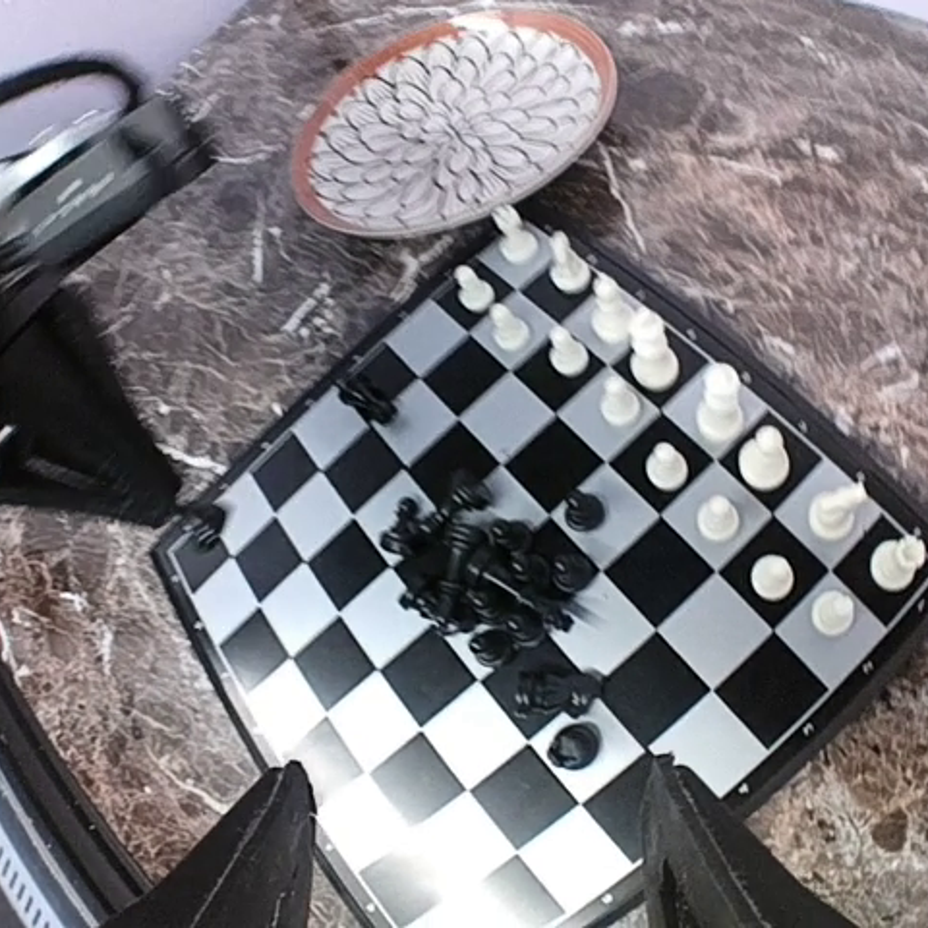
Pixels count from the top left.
**Question:** Gripper needs to go left or right to reach the black pawn @ x=577, y=745?
**Answer:** right

**Question:** Aligning with the round patterned plate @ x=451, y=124. Lateral correction? Vertical correction? Roughly is fine.
**Answer:** left 17 mm, then up 117 mm

